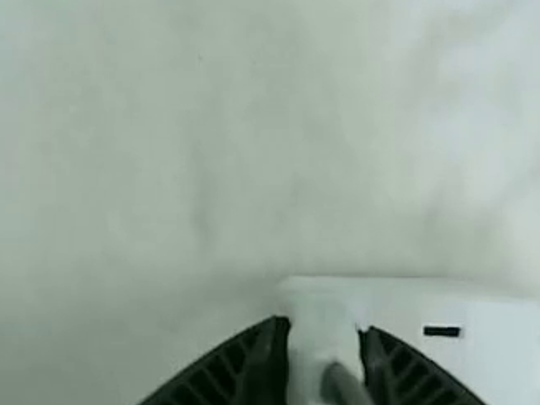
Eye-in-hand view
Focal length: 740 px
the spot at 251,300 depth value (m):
0.15
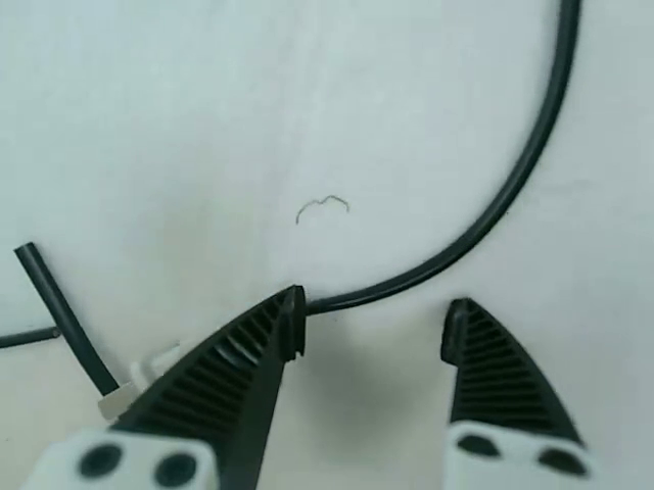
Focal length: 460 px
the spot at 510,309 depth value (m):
0.13
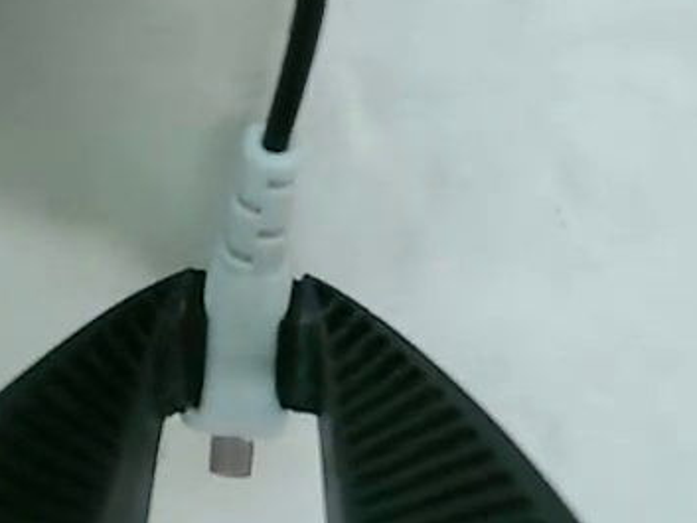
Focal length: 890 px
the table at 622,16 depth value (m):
0.11
